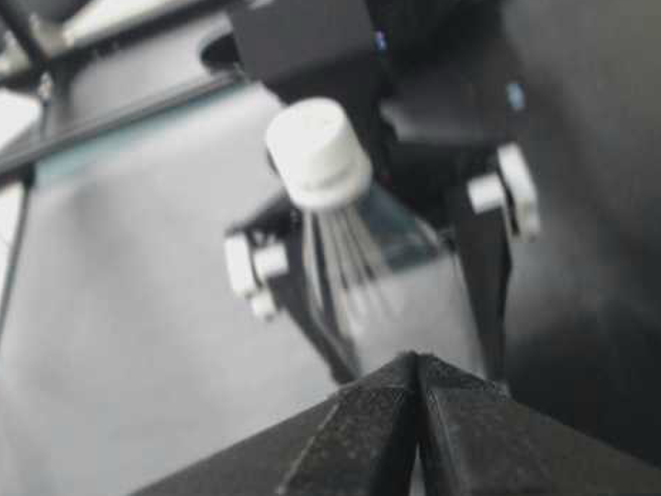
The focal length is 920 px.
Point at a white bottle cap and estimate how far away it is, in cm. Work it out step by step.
Location: (321, 162)
Opposite edges: (293, 106), (343, 205)
Apparent size = sqrt((343 - 293)^2 + (205 - 106)^2) = 111 px
Real size: about 4.1 cm
Depth = focal length * real size / apparent size = 920 * 4.1 / 111 = 34.0 cm
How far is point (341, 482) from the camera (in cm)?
9.3
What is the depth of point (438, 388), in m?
0.13
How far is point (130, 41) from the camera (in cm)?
82.6
